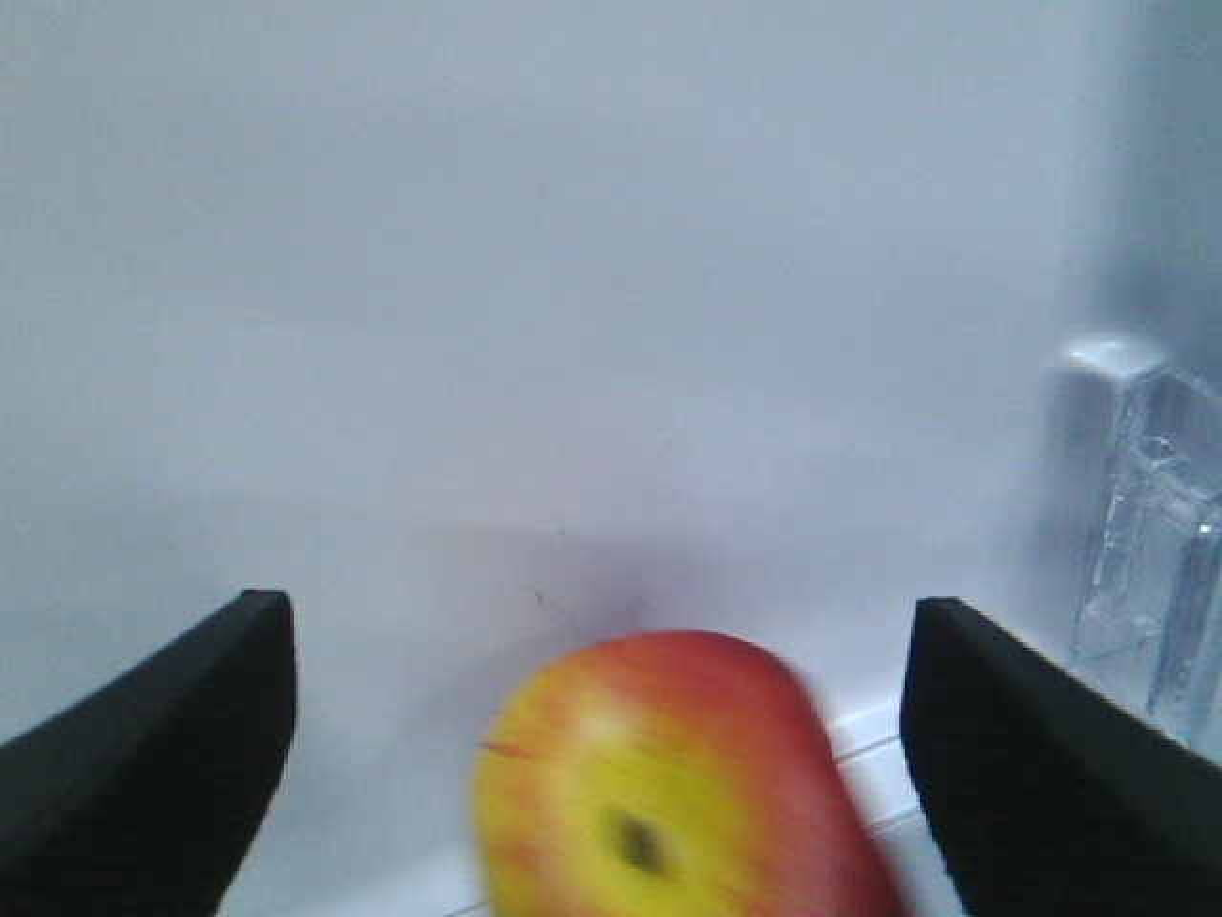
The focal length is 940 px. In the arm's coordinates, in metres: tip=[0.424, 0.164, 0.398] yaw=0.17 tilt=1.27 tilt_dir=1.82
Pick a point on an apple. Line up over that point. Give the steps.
Apple: pixel (659, 778)
Going straight down, the gripper lands at: (689, 869)
Error right in the picture: about -0.003 m
Error up in the picture: about 0.014 m
Picture right, in the arm's axes = (cos(yaw), sin(yaw)) = (cos(0.17), sin(0.17)) = (0.986, 0.169)
Picture up, in the arm's axes = (-sin(yaw), cos(yaw)) = (-0.169, 0.986)
Move = error right * picture right + error up * picture up = -0.003 * (0.986, 0.169) + 0.014 * (-0.169, 0.986) = (-0.005, 0.013) m
Goal = tip + move = (0.424, 0.164) + (-0.005, 0.013) = (0.419, 0.177) m
Length of the move = sqrt((-0.005)^2 + 0.013^2) = 0.014 m
Lined up already (within 0.02 m)? 0.014 < 0.02, so yes
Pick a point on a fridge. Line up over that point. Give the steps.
Fridge: pixel (510, 333)
Going straight down, the gripper lands at: (689, 869)
Error right in the picture: about -0.019 m
Error up in the picture: about 0.076 m
Picture right, in the arm's axes = (cos(yaw), sin(yaw)) = (cos(0.17), sin(0.17)) = (0.986, 0.169)
Picture up, in the arm's axes = (-sin(yaw), cos(yaw)) = (-0.169, 0.986)
Move = error right * picture right + error up * picture up = -0.019 * (0.986, 0.169) + 0.076 * (-0.169, 0.986) = (-0.032, 0.072) m
Goal = tip + move = (0.424, 0.164) + (-0.032, 0.072) = (0.392, 0.236) m
Length of the move = sqrt((-0.032)^2 + 0.072^2) = 0.079 m
Lined up already (within 0.02 m)? 0.079 >= 0.02, so no
